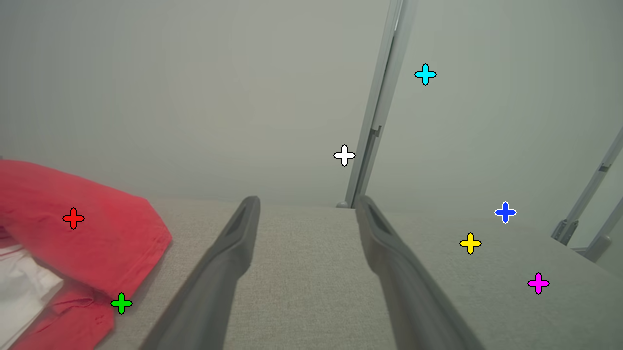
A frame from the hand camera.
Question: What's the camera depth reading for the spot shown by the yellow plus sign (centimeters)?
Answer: about 41.5 cm

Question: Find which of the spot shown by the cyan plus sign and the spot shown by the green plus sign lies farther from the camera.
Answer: the spot shown by the cyan plus sign

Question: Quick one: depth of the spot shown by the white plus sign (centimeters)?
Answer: about 71.9 cm

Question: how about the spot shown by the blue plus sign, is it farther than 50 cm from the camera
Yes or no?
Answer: yes

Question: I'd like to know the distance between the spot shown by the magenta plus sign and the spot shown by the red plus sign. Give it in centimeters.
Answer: about 58.2 cm

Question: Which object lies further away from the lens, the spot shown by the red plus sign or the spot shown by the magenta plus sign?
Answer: the spot shown by the magenta plus sign

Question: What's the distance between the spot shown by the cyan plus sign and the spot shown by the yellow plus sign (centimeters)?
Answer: about 48.0 cm

